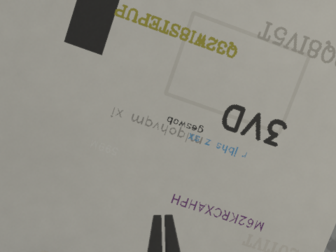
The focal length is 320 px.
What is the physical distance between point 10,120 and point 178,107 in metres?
0.072

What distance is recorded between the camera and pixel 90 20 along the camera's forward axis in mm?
131

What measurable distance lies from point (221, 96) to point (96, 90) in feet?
0.176

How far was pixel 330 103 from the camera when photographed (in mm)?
141

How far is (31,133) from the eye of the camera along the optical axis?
0.136 m

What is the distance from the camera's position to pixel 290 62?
137 millimetres

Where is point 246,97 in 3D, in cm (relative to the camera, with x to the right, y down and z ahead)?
(3.4, -1.2, 13.8)

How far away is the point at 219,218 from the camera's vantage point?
0.145 metres

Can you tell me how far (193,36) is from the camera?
0.134 meters

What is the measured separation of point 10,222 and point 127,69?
0.279 feet

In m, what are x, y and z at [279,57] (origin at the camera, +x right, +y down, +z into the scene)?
(0.048, -0.029, 0.137)

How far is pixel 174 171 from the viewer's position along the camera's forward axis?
14.1 centimetres

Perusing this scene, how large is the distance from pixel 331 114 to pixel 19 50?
5.40 inches

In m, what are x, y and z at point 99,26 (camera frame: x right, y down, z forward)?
(-0.028, -0.041, 0.132)

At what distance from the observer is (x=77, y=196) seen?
140 mm

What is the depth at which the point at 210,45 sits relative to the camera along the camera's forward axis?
0.442 ft

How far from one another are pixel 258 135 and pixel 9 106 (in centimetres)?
10.8
